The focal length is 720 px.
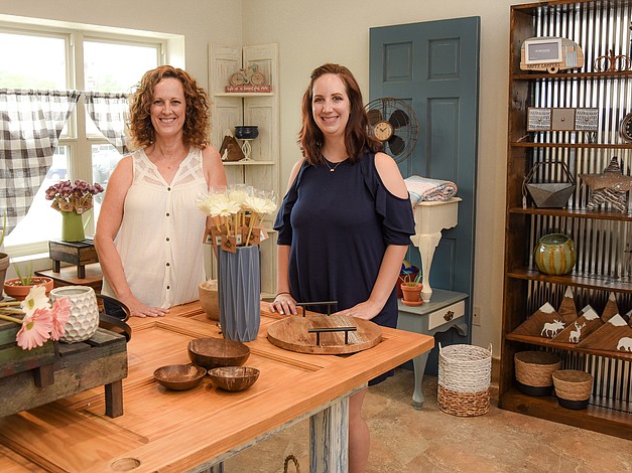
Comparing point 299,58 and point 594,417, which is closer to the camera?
point 594,417

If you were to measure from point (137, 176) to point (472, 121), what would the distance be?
2.40 m

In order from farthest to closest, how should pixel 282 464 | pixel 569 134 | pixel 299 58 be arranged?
pixel 299 58, pixel 569 134, pixel 282 464

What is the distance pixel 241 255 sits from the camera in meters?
2.06

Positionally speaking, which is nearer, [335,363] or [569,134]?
[335,363]

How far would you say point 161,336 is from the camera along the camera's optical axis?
2161 mm

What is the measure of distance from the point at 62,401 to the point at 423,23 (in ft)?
11.7

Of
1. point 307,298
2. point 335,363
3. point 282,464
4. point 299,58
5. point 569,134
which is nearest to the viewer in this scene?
point 335,363

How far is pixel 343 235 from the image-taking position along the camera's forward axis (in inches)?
102

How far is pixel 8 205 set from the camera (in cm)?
442

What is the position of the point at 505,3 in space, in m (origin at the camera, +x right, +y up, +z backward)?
(1.11, 1.37, -4.30)

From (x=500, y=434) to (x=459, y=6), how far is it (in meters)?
2.54

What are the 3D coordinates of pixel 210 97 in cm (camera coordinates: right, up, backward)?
(-79, 105, -539)

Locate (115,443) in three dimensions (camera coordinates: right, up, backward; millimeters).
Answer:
(-397, -410, -1418)

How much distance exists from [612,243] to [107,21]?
11.1 feet

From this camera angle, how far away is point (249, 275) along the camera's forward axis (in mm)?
2076

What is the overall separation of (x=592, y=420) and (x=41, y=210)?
3.59 m

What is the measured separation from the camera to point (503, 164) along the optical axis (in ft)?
14.5

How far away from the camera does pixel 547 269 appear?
408 centimetres

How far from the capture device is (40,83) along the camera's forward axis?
461 cm

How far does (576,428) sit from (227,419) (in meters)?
2.94

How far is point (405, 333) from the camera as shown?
225 centimetres

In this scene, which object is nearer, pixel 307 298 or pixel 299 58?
pixel 307 298
